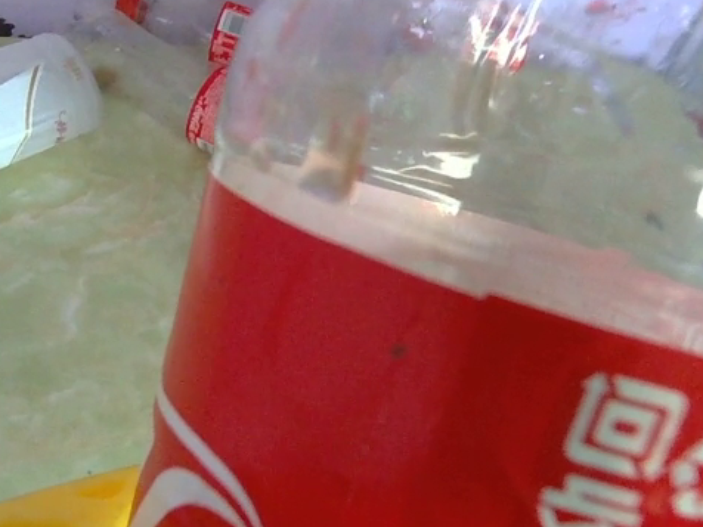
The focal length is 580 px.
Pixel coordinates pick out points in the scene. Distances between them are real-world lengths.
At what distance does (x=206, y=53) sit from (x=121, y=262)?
22.7cm

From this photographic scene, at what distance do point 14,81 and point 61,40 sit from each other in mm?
48

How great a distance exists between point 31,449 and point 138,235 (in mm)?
151

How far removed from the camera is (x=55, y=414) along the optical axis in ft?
1.054

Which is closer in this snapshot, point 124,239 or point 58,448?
point 58,448

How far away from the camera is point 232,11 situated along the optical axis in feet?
1.499

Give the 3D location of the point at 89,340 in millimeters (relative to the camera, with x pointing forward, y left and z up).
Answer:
(349, 160, -47)

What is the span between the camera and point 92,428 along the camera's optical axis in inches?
12.70

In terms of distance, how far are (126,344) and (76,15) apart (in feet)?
0.975

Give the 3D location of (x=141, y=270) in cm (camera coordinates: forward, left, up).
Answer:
(38.4, 14.0, -0.5)

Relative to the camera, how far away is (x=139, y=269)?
0.383 metres

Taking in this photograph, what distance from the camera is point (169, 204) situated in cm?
41.8

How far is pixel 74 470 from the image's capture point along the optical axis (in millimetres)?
309

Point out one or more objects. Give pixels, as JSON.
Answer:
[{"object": "red label", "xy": [463, 450]}]

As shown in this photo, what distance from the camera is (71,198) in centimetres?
39.7

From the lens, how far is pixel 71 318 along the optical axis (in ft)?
1.159
